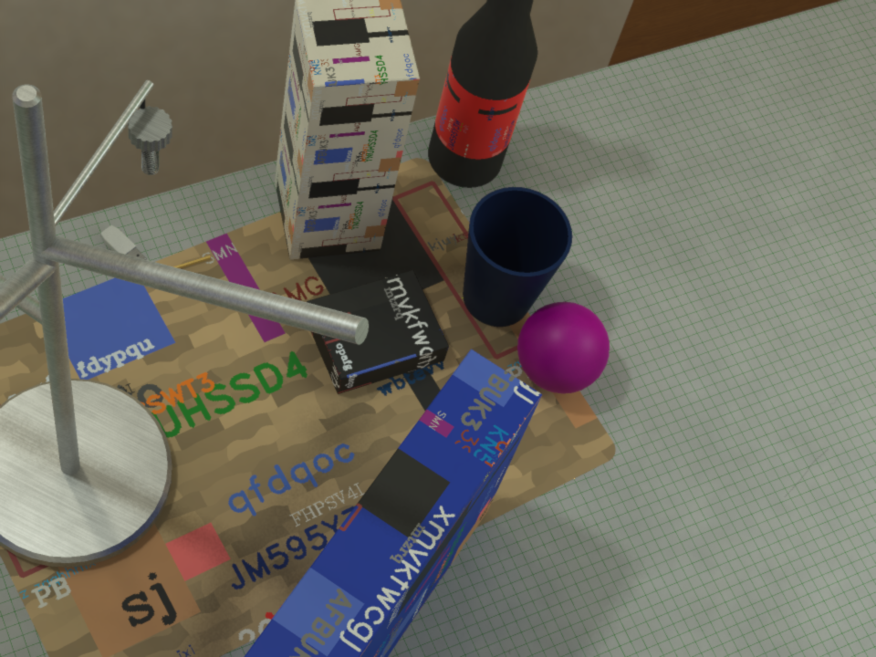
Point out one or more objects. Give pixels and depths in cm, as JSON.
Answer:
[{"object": "ball", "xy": [563, 348], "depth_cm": 114.1}, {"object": "box", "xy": [343, 124], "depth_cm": 107.0}]

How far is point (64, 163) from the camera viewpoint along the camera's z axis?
1.771 meters

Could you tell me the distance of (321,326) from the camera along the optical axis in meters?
0.770

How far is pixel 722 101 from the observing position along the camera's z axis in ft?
4.425

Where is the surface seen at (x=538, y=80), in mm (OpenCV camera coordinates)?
(128, -314, 2053)

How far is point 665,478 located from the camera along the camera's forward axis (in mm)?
1174

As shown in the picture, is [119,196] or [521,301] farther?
[119,196]

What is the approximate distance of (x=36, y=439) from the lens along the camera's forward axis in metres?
1.100

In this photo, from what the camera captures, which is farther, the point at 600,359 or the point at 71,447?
the point at 600,359

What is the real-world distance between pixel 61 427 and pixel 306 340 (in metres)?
0.219

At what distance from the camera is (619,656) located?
1.104 metres

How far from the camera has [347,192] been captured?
1.146 metres

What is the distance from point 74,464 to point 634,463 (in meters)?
0.397

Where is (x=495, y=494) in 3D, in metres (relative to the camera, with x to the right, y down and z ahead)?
(0.039, 0.113, 1.107)

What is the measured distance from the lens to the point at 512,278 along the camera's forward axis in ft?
3.709

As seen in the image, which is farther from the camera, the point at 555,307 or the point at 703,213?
the point at 703,213

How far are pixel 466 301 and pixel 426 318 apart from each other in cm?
4.4

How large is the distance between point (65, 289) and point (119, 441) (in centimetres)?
13.4
